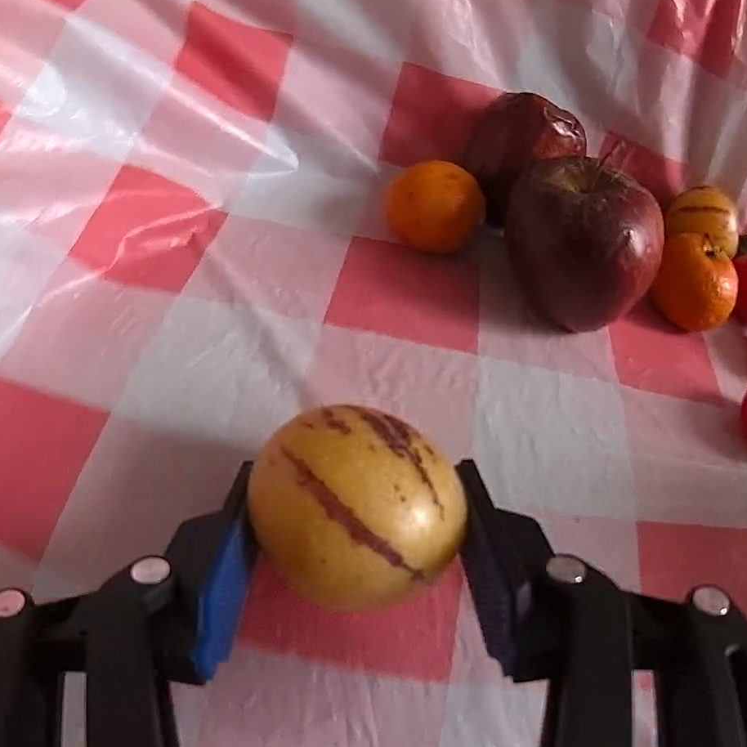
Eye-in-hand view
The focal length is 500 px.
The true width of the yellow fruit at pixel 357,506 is 1.6 in.
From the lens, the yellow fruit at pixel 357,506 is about 3.4 in away.
